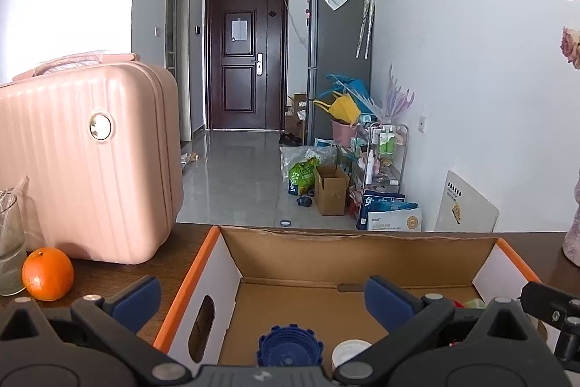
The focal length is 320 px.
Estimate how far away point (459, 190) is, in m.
1.17
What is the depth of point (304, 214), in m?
2.24
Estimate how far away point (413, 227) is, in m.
1.51
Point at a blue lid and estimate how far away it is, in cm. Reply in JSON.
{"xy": [290, 346], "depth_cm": 24.9}
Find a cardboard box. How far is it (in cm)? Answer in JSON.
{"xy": [330, 178], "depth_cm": 230.7}
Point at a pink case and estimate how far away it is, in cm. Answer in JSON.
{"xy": [107, 199], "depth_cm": 31.6}
